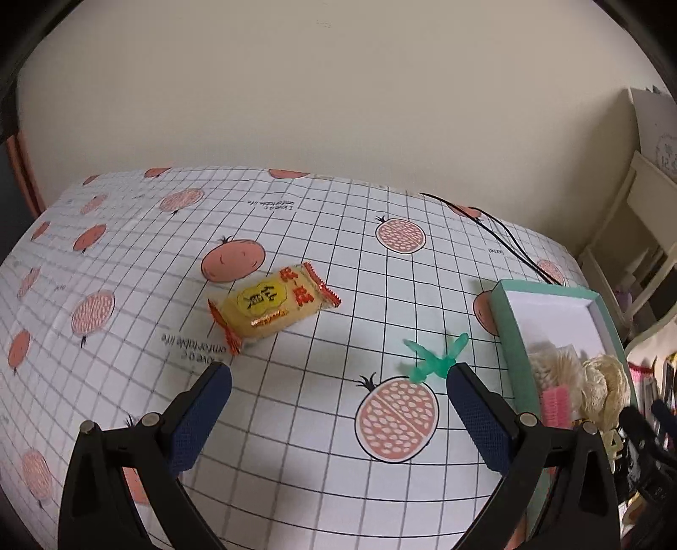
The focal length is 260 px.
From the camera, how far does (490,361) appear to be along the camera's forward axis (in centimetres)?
20.0

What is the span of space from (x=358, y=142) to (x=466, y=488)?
0.45 meters

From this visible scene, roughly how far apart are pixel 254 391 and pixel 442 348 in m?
0.15

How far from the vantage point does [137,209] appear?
0.978ft

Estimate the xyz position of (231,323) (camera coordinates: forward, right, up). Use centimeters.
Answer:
(17.8, -7.7, -2.4)

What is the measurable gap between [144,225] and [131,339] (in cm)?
18.1

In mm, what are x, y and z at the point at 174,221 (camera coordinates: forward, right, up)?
(282, -214, 92)

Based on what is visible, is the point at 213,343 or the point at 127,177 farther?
the point at 127,177

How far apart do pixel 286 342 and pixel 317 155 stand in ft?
1.06

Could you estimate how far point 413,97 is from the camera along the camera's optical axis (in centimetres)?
29.0

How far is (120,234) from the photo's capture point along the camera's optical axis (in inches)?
10.28

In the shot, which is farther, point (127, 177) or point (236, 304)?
point (127, 177)

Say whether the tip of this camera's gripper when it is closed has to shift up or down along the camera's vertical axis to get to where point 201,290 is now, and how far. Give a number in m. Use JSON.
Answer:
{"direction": "up", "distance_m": 0.036}

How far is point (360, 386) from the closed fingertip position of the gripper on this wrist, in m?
0.06

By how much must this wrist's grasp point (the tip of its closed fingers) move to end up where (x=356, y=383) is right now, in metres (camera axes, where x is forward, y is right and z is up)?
(0.051, 0.014, -0.032)

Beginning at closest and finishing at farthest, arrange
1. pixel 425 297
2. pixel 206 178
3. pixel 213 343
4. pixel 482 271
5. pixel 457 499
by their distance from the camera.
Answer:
1. pixel 457 499
2. pixel 213 343
3. pixel 425 297
4. pixel 482 271
5. pixel 206 178

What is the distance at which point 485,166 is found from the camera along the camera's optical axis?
341mm

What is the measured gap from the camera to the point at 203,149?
0.39m

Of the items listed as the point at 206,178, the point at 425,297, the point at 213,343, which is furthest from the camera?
the point at 206,178

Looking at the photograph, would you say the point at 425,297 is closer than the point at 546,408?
No

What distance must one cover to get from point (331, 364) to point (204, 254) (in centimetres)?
17.6

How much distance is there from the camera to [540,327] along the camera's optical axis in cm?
22.3

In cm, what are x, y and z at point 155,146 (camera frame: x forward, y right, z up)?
(38.1, -38.2, 30.4)

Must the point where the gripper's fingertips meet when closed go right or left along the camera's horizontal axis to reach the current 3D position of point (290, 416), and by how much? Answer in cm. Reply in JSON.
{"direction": "left", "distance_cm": 3.2}

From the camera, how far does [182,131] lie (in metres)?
0.36

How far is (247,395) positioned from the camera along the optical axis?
0.17 m

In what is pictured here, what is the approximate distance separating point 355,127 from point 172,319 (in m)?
0.36
